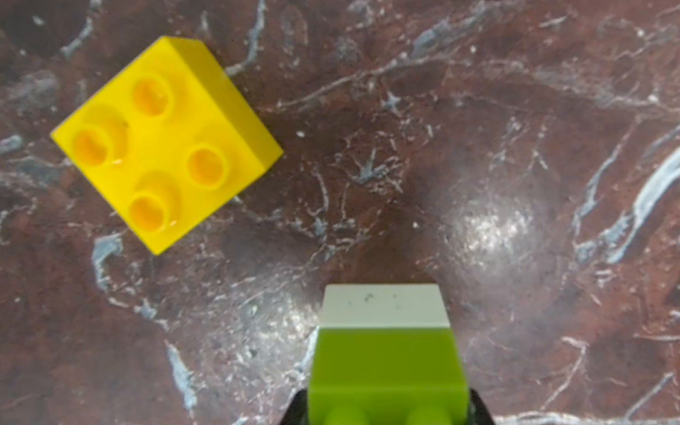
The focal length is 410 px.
The camera is separated from the surface at (x=311, y=5) by 9.5 centimetres.
The surface at (x=406, y=172) has a depth from the camera of 10.6 centimetres.
From the lens, the surface at (x=50, y=59) is about 10.5 centimetres away.
Along the camera's viewing axis, the surface at (x=188, y=33) is 10.0 centimetres out.
